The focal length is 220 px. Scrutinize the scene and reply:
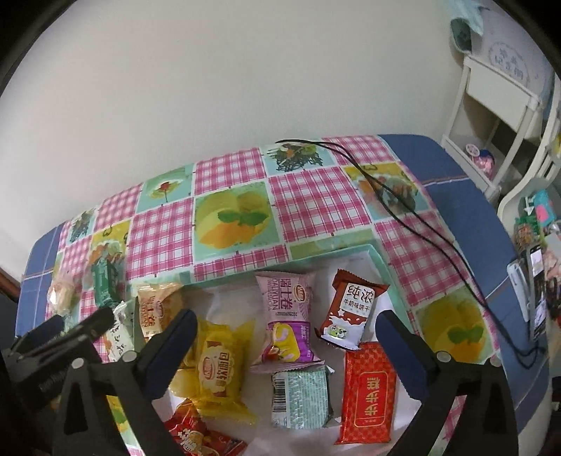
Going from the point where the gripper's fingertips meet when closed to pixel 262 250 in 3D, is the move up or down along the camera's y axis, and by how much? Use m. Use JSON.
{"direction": "up", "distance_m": 0.032}

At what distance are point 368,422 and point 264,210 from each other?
0.289 metres

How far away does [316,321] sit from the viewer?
0.216 m

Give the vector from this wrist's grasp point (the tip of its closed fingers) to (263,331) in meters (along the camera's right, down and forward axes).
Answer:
(-0.023, 0.052, 0.085)

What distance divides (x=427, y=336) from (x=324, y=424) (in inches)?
5.99

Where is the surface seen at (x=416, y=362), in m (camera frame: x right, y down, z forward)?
(0.050, 0.044, 0.062)

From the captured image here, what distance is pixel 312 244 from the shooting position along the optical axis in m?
0.266

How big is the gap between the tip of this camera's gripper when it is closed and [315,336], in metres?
0.100

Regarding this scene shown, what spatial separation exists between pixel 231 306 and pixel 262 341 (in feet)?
0.175

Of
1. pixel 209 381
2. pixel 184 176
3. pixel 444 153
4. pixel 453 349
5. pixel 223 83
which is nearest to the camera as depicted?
pixel 209 381

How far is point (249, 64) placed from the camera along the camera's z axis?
0.842ft

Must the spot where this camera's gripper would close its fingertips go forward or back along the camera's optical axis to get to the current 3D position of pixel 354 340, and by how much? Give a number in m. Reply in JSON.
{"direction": "forward", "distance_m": 0.051}

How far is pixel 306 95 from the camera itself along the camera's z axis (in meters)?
0.322

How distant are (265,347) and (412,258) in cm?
21.2

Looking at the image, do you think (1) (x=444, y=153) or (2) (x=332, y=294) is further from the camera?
(1) (x=444, y=153)

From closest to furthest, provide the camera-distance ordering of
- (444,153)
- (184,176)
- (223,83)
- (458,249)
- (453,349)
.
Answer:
1. (453,349)
2. (458,249)
3. (223,83)
4. (184,176)
5. (444,153)

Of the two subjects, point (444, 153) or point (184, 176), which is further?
point (444, 153)

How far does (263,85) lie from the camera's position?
29.3 centimetres

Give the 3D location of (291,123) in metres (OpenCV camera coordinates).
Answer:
(0.015, -0.235, 0.361)

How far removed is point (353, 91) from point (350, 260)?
1.095 ft

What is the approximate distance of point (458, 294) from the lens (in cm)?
21.5

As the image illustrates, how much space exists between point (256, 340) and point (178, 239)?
6.98 inches

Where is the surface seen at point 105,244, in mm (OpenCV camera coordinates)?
(-322, -5, 289)

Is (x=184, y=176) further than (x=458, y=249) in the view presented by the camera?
Yes

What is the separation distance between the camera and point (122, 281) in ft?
0.836

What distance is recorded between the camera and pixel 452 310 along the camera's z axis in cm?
20.6

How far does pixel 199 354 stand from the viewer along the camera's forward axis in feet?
0.536
